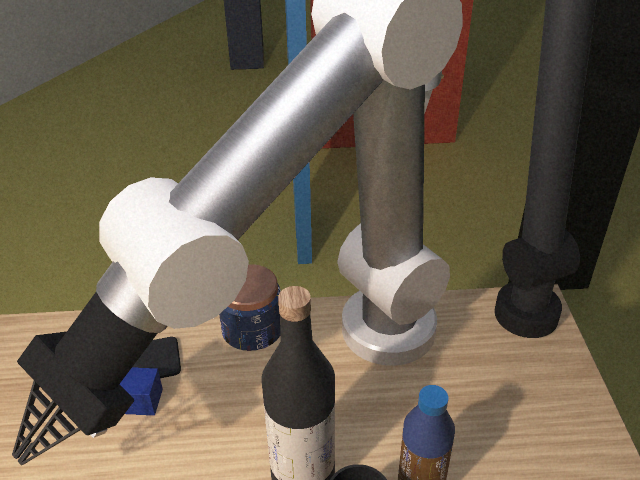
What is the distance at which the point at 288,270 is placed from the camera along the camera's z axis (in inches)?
88.05

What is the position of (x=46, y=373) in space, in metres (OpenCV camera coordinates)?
(-0.267, 0.130, 0.682)

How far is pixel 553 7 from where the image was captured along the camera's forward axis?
77.5cm

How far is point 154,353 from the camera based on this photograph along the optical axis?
983 mm

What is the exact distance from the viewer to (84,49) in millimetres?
3410

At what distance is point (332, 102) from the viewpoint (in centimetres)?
66.0

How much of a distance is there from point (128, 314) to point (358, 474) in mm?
305

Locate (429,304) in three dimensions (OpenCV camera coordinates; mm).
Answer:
(147, 87, 938)

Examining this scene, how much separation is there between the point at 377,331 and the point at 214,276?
0.380 meters

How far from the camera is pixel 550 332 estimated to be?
1.006 metres

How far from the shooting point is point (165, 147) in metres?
2.817

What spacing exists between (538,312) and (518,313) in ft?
0.094

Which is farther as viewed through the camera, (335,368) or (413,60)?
(335,368)

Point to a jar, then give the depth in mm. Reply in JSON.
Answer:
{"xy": [253, 312], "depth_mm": 945}

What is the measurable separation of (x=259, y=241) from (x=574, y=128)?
159.9 cm

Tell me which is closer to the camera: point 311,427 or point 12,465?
point 311,427

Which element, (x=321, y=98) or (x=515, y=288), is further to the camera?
(x=515, y=288)

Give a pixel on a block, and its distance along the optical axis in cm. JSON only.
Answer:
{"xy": [143, 390], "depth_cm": 88.9}

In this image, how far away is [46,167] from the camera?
271.5 centimetres
